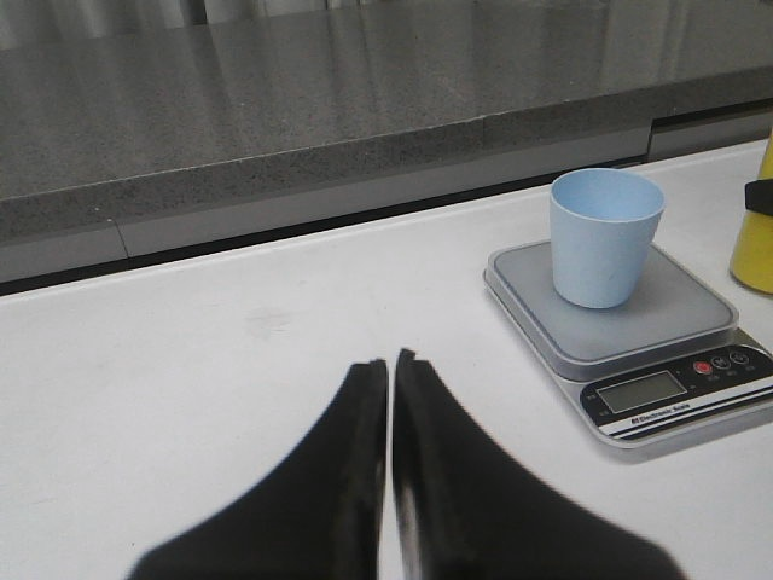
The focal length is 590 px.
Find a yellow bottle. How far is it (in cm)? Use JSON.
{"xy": [753, 256], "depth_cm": 48.6}
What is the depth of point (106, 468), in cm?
39.5
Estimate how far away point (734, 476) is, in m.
0.358
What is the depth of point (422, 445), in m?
0.084
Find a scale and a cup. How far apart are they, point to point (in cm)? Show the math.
Scale: at (656, 367), depth ≈ 40.7 cm
Cup: at (629, 199), depth ≈ 42.8 cm
Difference in the image plane ≈ 11.7 cm
Depth difference = 42.8 − 40.7 = 2.1 cm
Total distance = √(difference in the image plane² + depth difference²) = √(11.7² + 2.1²) = 11.9 cm
